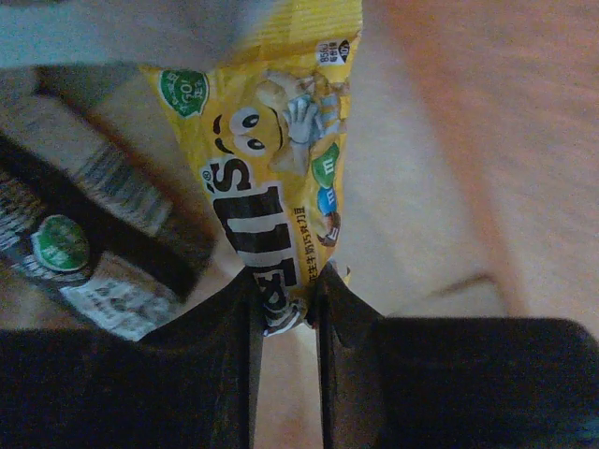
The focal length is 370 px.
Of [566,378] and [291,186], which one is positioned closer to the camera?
[566,378]

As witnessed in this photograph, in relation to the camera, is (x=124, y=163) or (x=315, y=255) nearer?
(x=315, y=255)

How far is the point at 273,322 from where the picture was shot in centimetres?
12.7

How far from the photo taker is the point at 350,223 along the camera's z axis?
0.948 ft

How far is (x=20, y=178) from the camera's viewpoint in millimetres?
137

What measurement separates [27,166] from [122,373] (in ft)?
0.445

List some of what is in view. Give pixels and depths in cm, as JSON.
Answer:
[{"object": "yellow packet", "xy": [271, 140], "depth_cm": 10.4}]

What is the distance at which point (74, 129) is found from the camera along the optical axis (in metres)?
0.150

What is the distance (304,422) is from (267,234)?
0.235m

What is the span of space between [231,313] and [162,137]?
11.9cm

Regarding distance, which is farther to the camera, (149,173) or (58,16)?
(149,173)

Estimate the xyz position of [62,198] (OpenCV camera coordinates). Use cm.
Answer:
(-9.8, -0.9, 14.6)

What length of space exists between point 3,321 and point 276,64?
146mm

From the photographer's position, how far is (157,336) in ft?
0.243

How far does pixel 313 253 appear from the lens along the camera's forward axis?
120 mm

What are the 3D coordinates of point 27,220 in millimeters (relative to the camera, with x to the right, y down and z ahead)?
(-104, -1, 136)

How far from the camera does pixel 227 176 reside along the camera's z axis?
10.5cm

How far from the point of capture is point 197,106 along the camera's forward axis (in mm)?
103
